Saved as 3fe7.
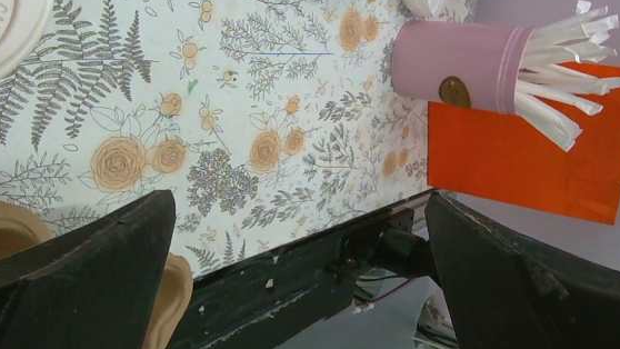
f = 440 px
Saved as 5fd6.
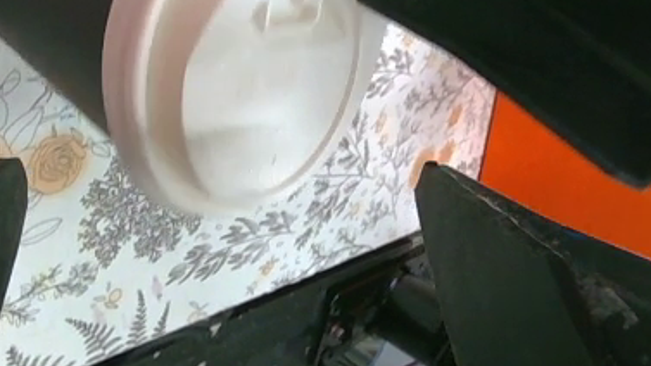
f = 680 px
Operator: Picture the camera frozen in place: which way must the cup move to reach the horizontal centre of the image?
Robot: right
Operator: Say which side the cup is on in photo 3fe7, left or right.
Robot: right
